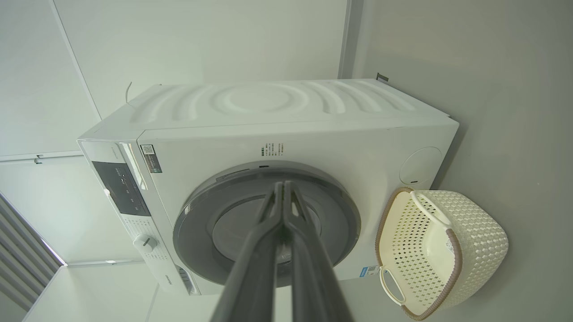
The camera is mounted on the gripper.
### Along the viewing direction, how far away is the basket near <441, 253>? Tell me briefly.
The range from the camera to the basket near <441, 253> is 58.6 cm.

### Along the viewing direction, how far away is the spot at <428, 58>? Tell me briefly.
The range from the camera to the spot at <428, 58> is 60.1 cm.

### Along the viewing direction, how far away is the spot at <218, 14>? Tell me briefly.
The range from the camera to the spot at <218, 14> is 85.3 cm.

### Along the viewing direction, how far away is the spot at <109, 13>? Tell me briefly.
The range from the camera to the spot at <109, 13> is 79.5 cm.

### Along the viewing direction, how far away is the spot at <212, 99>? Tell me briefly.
The range from the camera to the spot at <212, 99> is 58.1 cm.

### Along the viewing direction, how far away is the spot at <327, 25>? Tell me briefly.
The range from the camera to the spot at <327, 25> is 92.6 cm.

